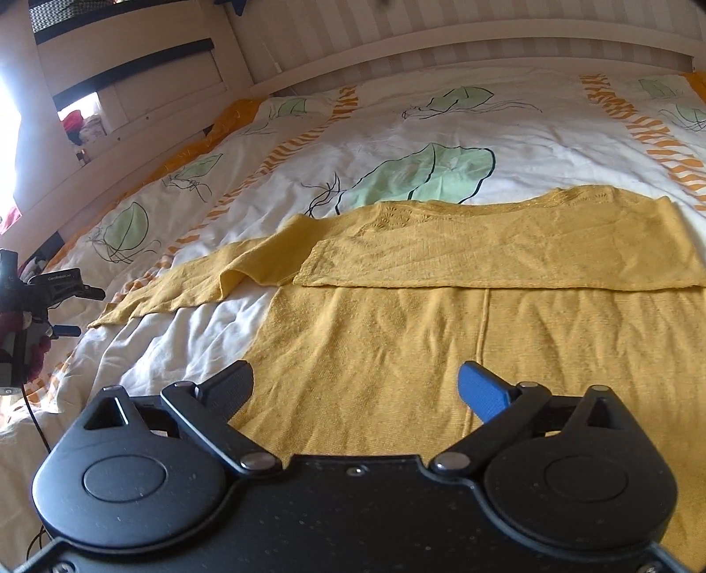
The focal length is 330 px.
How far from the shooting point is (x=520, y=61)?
2.477 ft

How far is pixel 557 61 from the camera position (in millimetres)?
689

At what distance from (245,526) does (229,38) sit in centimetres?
155.6

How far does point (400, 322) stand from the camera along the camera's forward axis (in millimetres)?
238

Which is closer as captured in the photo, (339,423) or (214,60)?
(339,423)

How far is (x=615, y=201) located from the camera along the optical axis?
0.25 m

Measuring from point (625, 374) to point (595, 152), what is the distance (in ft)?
1.19

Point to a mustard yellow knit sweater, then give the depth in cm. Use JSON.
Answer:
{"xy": [441, 318], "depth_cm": 22.3}

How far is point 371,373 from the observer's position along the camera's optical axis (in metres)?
0.21

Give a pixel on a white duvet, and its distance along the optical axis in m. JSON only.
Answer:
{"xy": [397, 132], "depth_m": 0.642}

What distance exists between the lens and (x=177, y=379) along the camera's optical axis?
26.5 centimetres

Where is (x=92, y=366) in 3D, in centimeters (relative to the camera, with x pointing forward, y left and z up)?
(28.9, 31.5, -9.3)

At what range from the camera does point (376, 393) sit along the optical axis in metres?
0.20

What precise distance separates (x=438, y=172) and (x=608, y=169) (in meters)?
0.24

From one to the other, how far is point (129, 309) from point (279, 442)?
34.7 centimetres

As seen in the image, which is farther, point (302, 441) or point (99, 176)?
point (99, 176)

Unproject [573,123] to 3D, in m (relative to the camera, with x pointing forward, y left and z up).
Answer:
(0.443, -0.389, 0.297)

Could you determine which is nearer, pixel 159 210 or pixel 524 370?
pixel 524 370

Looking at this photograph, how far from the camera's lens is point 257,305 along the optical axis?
0.32 metres
